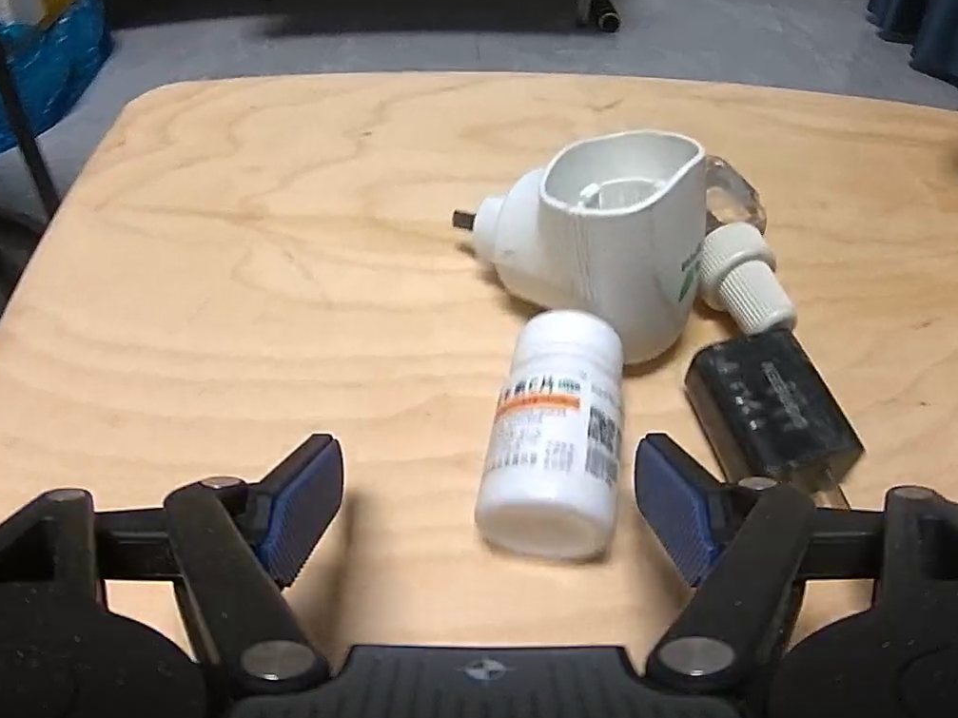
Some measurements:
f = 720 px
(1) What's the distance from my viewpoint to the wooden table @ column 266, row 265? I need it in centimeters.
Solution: 23.8
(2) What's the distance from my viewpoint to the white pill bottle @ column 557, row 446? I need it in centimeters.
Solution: 15.5
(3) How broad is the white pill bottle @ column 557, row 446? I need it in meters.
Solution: 0.031
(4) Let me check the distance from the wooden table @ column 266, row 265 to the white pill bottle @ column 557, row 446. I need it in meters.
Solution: 0.130
